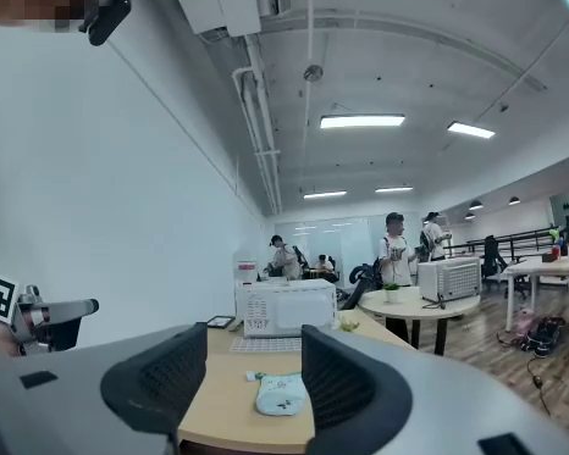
Operator: distance from camera to the pouch at pixel <281, 394>? Say it as you would aloud.
Robot: Forty-one centimetres.
Operator: If you measured from the camera, would pixel <304, 207> or pixel <289, 126> be closer?
Robot: Pixel <289, 126>.
Operator: quick q: pixel <392, 140> under 800 centimetres from the cam? (Y/N)
Robot: Y.
Operator: I'd like the distance from the camera to pixel <379, 308>. Say it as you would aloud.
Robot: One hundred twenty-three centimetres.
Operator: Which is farther away in this picture, pixel <268, 112> or pixel <410, 159>?
Robot: Pixel <410, 159>.
Operator: How far does the camera sit from pixel <291, 294>? Say it as you would aloud.
Robot: Eighty-five centimetres.
Operator: How far does the pouch at pixel <281, 394> sit from pixel <289, 126>? Say it as you would aloud.
Robot: Three hundred ninety-five centimetres.
